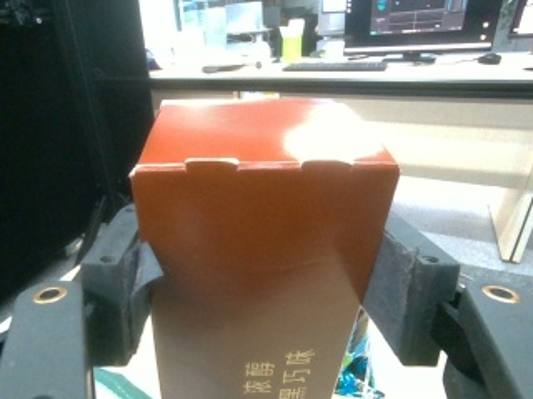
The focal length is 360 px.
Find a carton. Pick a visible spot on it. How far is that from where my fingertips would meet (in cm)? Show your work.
Where the fingertips would meet: pixel (248, 221), depth ≈ 11.2 cm
Carton: pixel (267, 206), depth ≈ 7.5 cm
Ahead = object depth − fingertip depth = 7.5 − 11.2 = -3.7 cm
Right of the fingertips ≈ 0.1 cm
Down from the fingertips ≈ -0.5 cm
Distance = √(ahead² + right² + down²) = √((-3.7)² + 0.1² + (-0.5)²) = 3.7 cm
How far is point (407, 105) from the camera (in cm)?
138.9
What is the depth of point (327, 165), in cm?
7.1
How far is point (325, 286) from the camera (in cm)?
8.6
